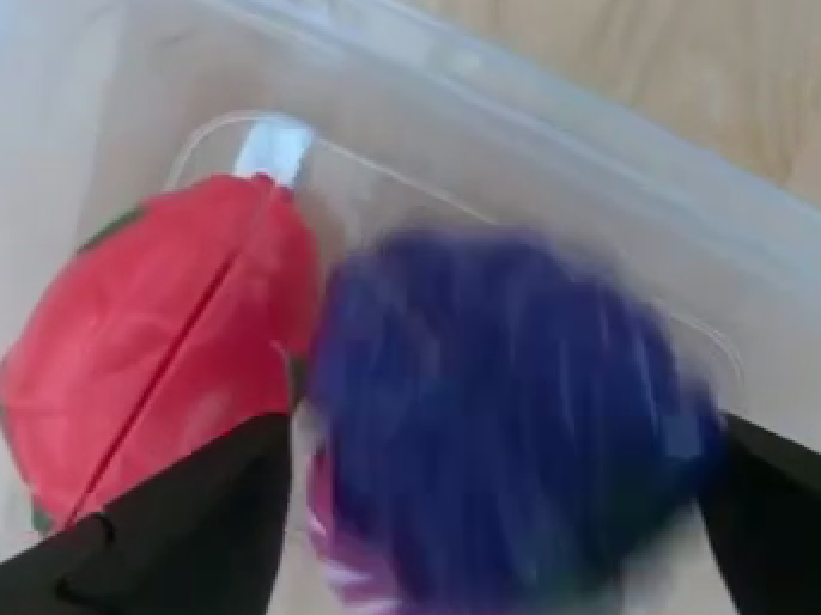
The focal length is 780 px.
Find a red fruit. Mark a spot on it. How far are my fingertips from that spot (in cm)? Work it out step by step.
Where the fingertips would meet: pixel (499, 454), depth ≈ 11.0 cm
Red fruit: pixel (173, 314), depth ≈ 12.0 cm
Ahead = object depth - fingertip depth = 12.0 - 11.0 = 1.0 cm
Right of the fingertips ≈ -4.9 cm
Down from the fingertips ≈ -2.0 cm
Distance = √(ahead² + right² + down²) = √(1.0² + (-4.9)² + (-2.0)²) = 5.4 cm
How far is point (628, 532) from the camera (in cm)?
8.9
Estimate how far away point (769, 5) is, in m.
0.15
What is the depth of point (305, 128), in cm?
16.0
